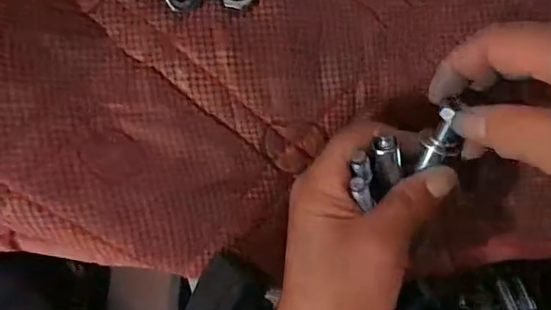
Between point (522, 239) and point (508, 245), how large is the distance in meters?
0.012

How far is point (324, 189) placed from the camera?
228mm

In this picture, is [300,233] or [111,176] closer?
[300,233]

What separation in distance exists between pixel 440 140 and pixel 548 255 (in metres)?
0.207

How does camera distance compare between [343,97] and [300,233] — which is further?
[343,97]

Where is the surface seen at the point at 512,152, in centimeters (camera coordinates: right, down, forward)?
(9.9, -0.1, 19.1)

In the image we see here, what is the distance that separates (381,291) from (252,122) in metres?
0.108

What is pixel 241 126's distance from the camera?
262 millimetres

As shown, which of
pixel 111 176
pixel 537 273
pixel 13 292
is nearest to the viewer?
pixel 111 176

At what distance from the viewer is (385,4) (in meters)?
0.249

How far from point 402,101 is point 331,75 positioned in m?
0.042

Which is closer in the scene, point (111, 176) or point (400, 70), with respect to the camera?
point (400, 70)

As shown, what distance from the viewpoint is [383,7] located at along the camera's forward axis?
0.249m

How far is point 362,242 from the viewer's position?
0.722 feet

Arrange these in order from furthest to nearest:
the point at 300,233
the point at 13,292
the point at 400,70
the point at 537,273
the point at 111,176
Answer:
the point at 13,292 → the point at 537,273 → the point at 111,176 → the point at 400,70 → the point at 300,233

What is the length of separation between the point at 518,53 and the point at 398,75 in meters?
0.083

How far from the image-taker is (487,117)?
19.9 cm

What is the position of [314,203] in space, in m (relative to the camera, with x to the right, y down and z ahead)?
(0.019, 0.022, 0.227)

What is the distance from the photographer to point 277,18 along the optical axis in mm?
246

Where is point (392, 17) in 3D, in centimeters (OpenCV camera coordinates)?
(6.4, -7.5, 24.9)

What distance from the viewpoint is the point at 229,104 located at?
0.256 m

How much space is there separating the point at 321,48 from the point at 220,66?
53mm

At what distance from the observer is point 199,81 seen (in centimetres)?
24.9
